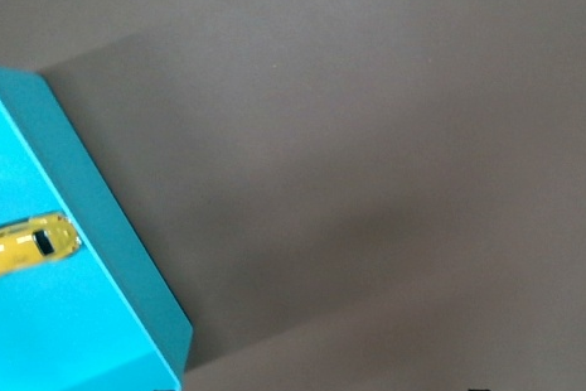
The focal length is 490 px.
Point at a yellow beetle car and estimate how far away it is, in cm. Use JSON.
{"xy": [4, 249], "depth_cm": 45.3}
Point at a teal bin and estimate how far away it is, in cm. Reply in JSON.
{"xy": [63, 343], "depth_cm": 52.4}
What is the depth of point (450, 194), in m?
0.516
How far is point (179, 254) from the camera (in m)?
0.506
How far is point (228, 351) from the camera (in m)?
0.545
